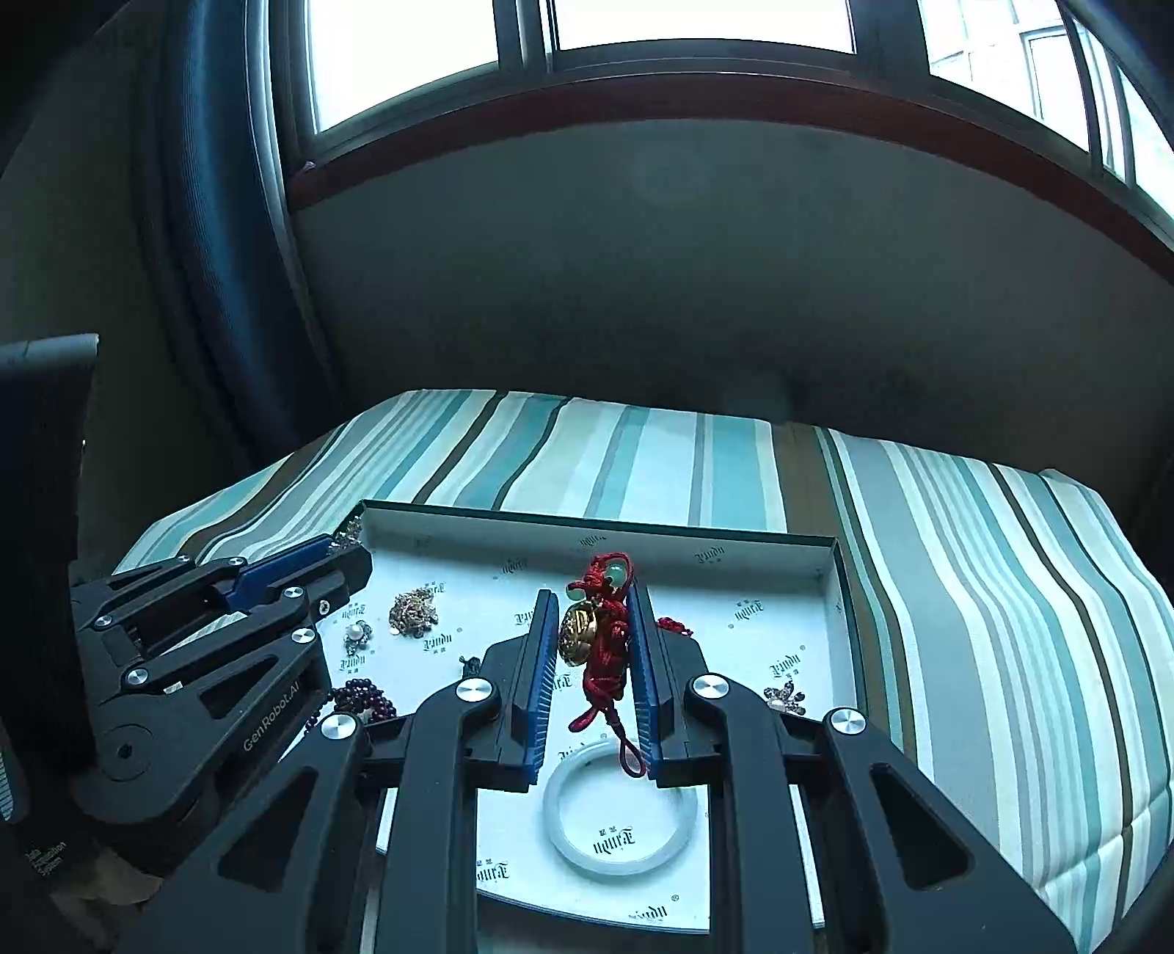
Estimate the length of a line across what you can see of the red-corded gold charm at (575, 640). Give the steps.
Physical size ≈ 1.8 cm
Edge pixels: (568, 665), (587, 601)
Apparent size = √((587 - 568)² + (665 - 601)²) = 67 px
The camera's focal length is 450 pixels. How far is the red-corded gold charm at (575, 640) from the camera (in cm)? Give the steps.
Distance from the camera = focal length · physical size / apparent size = 450 · 1.8 / 67 = 12.1 cm
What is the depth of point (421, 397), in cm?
54.9
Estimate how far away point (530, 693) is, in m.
0.081
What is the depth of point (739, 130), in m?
0.416
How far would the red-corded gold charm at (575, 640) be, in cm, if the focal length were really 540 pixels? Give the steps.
Distance from the camera = focal length · physical size / apparent size = 540 · 1.8 / 67 = 14.5 cm
